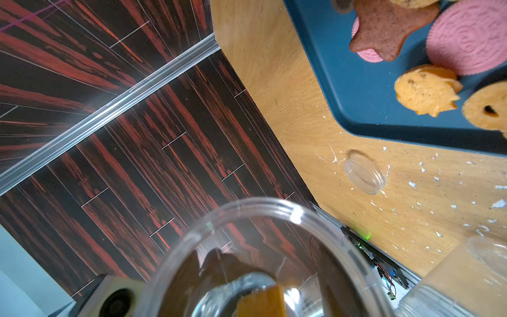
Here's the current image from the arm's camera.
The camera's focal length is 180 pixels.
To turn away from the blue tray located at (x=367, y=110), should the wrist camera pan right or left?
left

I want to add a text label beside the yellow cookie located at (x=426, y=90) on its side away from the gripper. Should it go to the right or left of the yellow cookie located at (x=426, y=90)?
right

